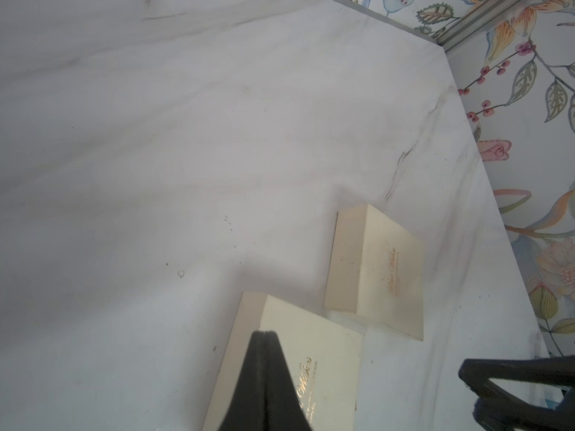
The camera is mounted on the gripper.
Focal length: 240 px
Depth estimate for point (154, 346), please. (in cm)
Roughly 14.0 cm.
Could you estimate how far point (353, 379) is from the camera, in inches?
Roughly 7.0 in.
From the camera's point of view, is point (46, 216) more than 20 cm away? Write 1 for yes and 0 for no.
0
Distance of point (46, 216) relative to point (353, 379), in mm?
Roughly 216 mm.
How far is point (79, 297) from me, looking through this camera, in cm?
Roughly 12.3 cm.
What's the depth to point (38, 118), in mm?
Roughly 126 mm.
